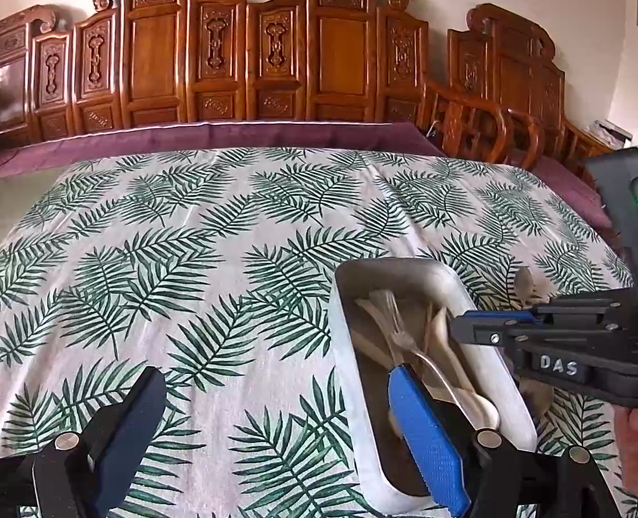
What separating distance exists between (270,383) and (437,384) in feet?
0.451

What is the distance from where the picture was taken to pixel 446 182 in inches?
24.26

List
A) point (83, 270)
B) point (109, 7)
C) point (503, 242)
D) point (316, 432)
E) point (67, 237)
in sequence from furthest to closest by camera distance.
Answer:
point (109, 7), point (503, 242), point (67, 237), point (83, 270), point (316, 432)

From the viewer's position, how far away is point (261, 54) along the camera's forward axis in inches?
43.49

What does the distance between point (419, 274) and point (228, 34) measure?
1.183 meters

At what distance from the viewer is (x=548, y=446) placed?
22.7 cm

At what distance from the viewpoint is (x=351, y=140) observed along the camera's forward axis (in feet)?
3.414

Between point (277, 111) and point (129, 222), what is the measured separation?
936mm

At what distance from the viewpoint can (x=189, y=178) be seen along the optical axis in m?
0.532

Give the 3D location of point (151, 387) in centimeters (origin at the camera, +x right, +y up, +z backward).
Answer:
(-5.4, -4.2, -9.9)

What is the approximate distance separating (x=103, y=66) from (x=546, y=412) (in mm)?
1558

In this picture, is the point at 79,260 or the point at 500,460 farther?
the point at 79,260

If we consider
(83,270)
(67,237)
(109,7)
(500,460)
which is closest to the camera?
(500,460)

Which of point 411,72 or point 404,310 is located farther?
point 411,72

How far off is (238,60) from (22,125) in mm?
980

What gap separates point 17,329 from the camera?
0.838 feet

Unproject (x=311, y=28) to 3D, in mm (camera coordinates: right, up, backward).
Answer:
(-2, 856, -1087)

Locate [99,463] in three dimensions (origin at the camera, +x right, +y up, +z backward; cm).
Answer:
(-5.2, -5.0, -6.1)

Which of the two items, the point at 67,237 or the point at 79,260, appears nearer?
the point at 79,260

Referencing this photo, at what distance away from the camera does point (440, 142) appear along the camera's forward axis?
3.707ft

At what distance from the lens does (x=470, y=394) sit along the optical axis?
247 millimetres

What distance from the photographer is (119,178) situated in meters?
0.524

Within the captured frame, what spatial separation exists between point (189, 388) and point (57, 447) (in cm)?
20.0
